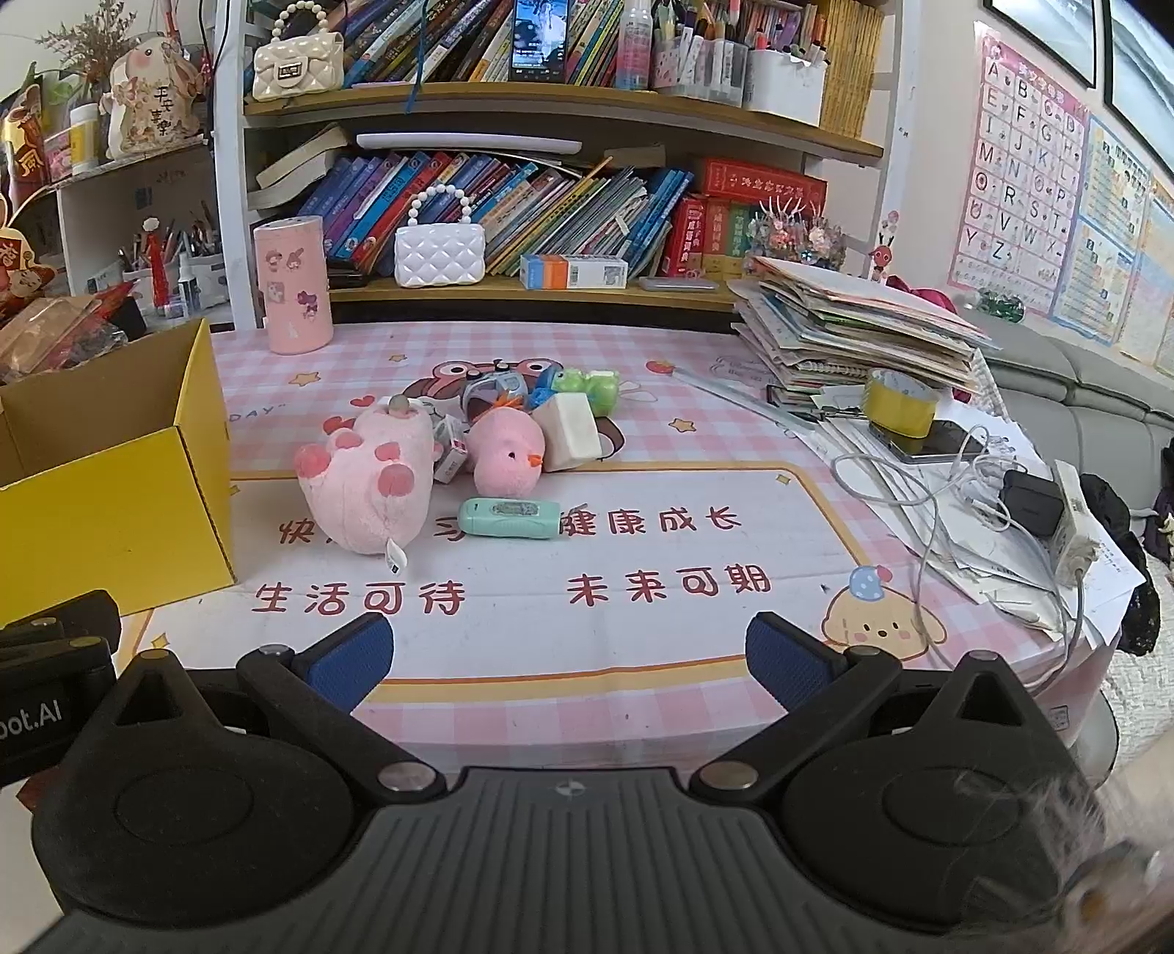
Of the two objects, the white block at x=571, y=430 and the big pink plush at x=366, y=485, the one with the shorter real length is the white block.
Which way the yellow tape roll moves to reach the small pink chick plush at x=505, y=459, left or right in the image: left.
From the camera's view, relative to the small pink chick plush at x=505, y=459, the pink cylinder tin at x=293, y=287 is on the left.
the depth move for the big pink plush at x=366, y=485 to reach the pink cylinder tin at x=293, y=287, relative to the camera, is farther
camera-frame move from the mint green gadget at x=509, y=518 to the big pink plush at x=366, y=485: 3.2 in left, 0.8 in up and 2.0 in back
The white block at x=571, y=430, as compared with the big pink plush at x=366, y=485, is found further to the right in the image.
